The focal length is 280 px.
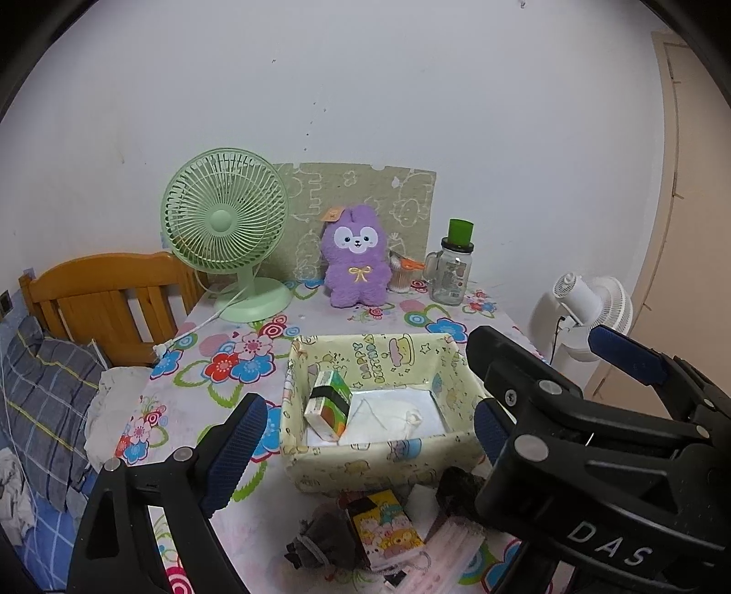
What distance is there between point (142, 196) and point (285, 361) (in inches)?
22.32

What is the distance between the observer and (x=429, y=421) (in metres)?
0.335

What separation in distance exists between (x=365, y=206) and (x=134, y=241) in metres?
0.611

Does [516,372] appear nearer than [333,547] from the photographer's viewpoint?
Yes

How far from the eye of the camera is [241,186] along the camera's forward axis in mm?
354

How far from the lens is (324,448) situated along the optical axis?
0.198 meters

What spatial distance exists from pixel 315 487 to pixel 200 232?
38.5 centimetres

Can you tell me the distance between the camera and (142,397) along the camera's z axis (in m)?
0.314

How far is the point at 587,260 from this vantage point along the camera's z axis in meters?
0.767

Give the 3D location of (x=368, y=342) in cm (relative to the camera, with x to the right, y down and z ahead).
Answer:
(-0.1, 2.8, 33.1)

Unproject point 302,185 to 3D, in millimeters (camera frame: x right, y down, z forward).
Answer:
(-147, -295, 559)

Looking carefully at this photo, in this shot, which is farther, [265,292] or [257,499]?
[265,292]

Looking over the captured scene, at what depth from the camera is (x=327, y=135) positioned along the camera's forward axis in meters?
0.506

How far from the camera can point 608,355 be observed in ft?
0.400

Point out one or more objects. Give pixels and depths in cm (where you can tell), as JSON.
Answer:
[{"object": "flowered tablecloth", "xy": [215, 379], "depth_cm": 37.2}, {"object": "pink face mask", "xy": [439, 562]}, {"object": "white soft pouch", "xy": [393, 414], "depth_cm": 30.7}, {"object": "yellow cartoon tissue pack", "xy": [386, 530], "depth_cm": 19.4}, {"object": "glass jar", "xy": [452, 267]}, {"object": "green fan", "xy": [226, 220], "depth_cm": 36.1}]

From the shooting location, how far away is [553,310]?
0.853 m

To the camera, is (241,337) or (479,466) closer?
(479,466)

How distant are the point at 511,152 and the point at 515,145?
27mm
